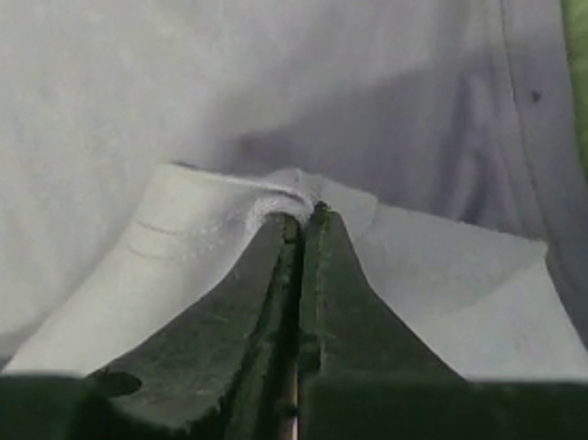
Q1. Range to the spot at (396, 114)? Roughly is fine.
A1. about 27 centimetres

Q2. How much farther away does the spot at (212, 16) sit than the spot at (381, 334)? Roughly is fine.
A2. about 18 centimetres

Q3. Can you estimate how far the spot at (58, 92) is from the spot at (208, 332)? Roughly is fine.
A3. about 22 centimetres

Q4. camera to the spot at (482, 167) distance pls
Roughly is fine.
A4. about 28 centimetres

